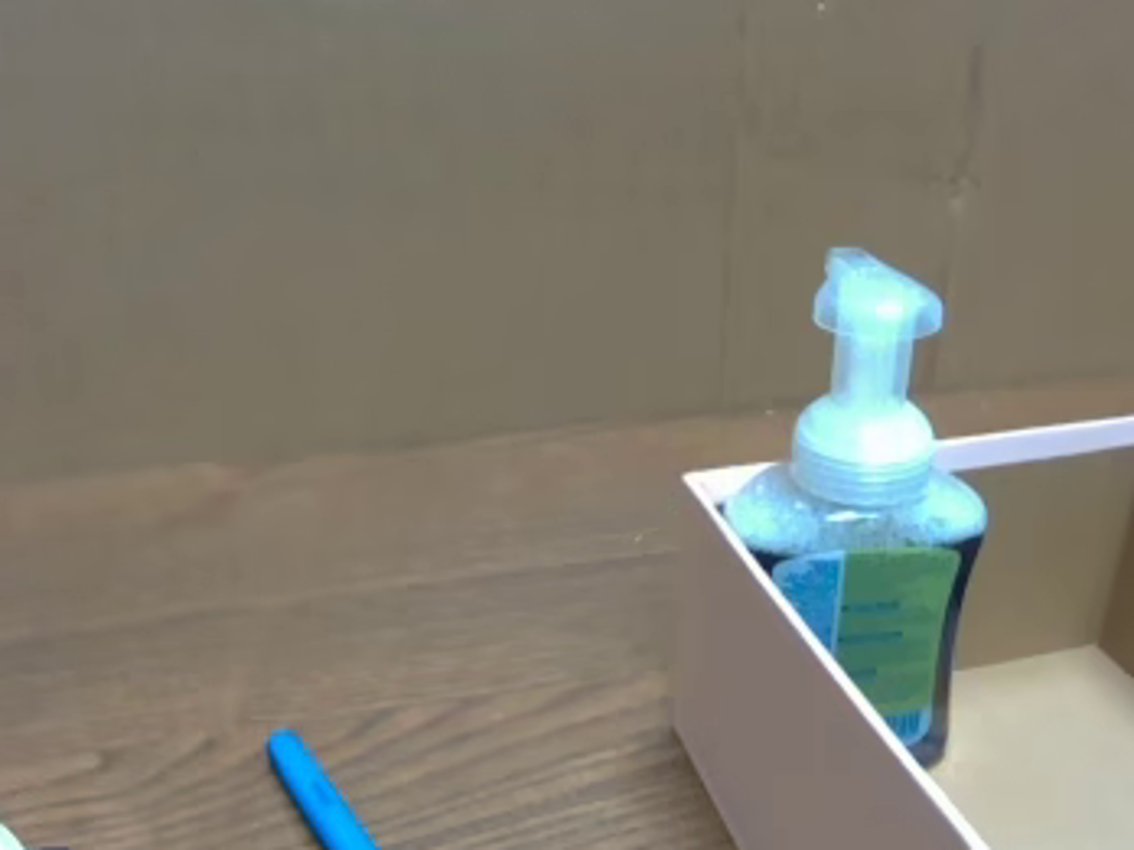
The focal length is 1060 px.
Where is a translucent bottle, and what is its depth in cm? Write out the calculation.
Position in the image: (858, 522)
Opposite edges: (753, 481), (987, 525)
Apparent size = √((987 − 753)² + (525 − 481)²) = 238 px
Physical size ≈ 7.2 cm
Distance = focal length × physical size / apparent size = 1060 × 7.2 / 238 = 32.1 cm
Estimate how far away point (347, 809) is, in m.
0.332
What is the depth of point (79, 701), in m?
0.404
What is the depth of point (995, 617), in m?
0.408
